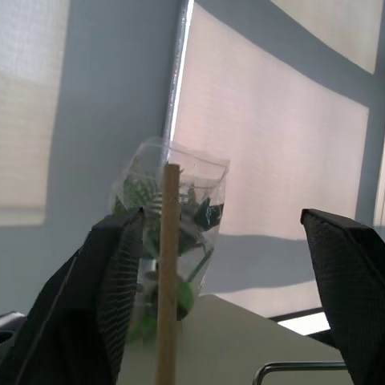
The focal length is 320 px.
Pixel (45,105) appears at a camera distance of 66.3 cm.
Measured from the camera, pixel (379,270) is 6.7 cm away.
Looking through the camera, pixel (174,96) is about 86.3 cm away.
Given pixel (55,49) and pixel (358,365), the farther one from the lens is pixel (55,49).
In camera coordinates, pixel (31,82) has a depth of 64.5 cm.
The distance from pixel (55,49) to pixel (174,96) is 31.4 cm.
